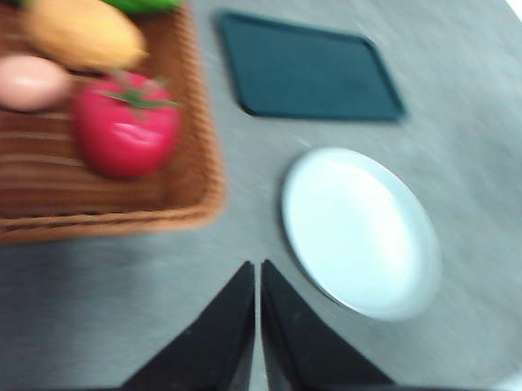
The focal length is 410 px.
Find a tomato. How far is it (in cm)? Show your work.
Location: (127, 116)
Edges: (110, 76), (145, 173)
Size in the image = sqrt((145 - 110)^2 + (173 - 76)^2) = 103 px
Physical size ≈ 7.8 cm
Depth = focal length * physical size / size in the image = 410 * 7.8 / 103 = 31.0 cm
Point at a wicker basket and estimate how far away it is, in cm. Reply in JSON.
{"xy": [30, 190], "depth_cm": 31.4}
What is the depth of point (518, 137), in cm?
71.8
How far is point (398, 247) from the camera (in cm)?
45.8
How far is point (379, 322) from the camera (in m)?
0.402
